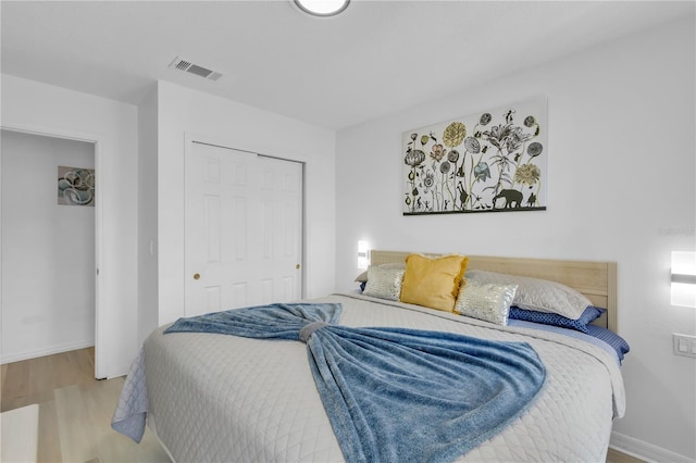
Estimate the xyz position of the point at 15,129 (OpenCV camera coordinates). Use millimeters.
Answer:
(-2526, -773, 2578)

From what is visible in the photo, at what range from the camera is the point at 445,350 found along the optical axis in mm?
1433

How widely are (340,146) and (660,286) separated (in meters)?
3.05

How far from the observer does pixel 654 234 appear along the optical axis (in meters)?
1.96

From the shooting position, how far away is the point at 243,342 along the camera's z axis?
1.66m

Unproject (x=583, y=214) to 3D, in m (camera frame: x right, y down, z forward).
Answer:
(1.54, -0.11, 2.22)

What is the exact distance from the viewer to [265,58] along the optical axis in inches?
92.0

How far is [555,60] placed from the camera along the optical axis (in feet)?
7.68

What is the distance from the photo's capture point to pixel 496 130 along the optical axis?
2611 millimetres

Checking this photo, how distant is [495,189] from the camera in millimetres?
2625

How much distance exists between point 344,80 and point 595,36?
166 centimetres

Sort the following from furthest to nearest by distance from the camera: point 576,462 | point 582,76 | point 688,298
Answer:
point 582,76
point 688,298
point 576,462

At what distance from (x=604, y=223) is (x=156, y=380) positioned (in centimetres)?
275

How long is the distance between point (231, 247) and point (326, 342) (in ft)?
6.45

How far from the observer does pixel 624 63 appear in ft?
6.80

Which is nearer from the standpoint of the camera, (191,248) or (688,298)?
(688,298)

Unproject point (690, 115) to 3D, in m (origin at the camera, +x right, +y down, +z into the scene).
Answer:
(1.88, -0.64, 1.86)

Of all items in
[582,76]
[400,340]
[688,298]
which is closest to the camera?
[400,340]

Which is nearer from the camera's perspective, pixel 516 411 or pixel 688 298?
pixel 516 411

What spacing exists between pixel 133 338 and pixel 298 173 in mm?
2251

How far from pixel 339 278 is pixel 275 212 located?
1.08 metres

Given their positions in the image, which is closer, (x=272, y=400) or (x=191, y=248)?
(x=272, y=400)

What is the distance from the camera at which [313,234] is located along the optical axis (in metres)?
3.80
